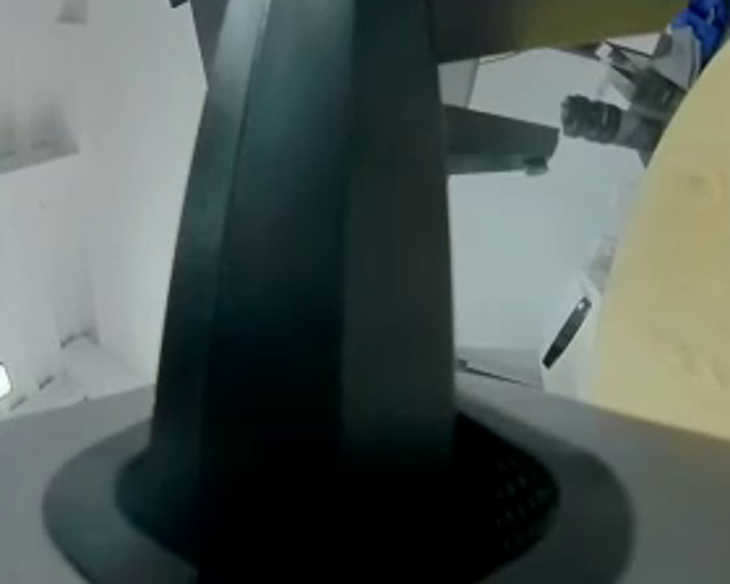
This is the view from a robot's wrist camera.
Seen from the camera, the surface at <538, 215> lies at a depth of 1144 mm.
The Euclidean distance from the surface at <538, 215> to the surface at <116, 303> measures 2118 mm.
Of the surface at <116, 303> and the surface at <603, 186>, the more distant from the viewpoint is the surface at <116, 303>.
